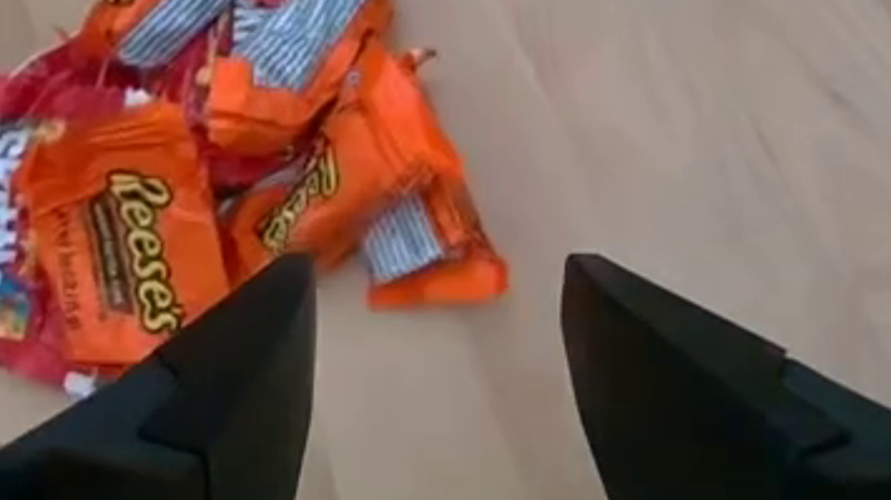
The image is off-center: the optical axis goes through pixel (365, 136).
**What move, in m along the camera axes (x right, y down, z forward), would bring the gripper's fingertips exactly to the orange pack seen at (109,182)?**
(-0.084, -0.006, 0.117)

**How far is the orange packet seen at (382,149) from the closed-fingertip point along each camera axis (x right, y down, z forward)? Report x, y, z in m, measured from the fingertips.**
(-0.008, -0.016, 0.099)

